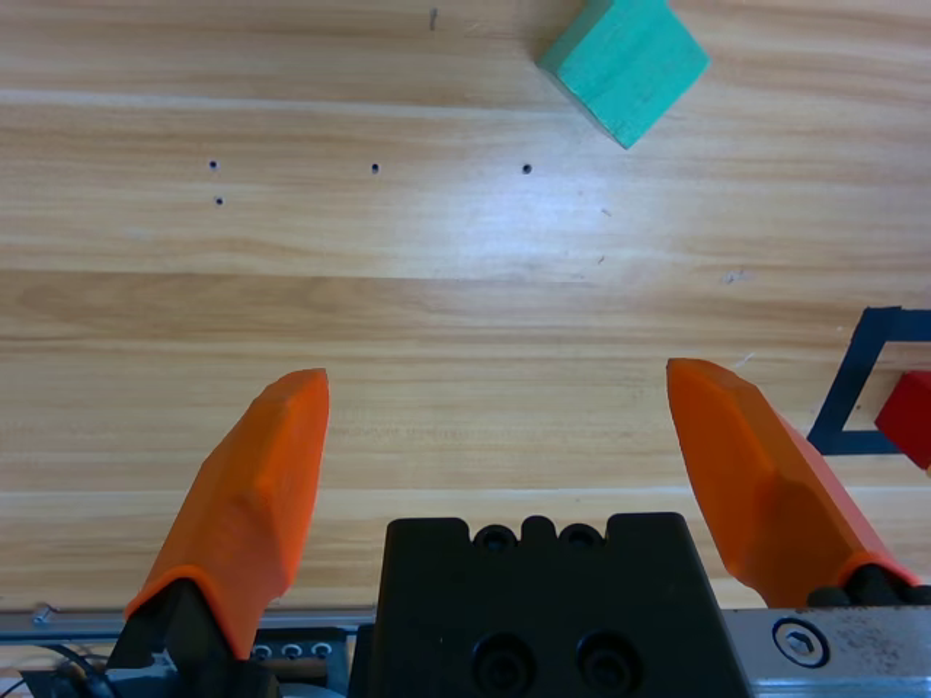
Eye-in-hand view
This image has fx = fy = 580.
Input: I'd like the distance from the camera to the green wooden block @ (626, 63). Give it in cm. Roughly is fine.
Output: 20 centimeters
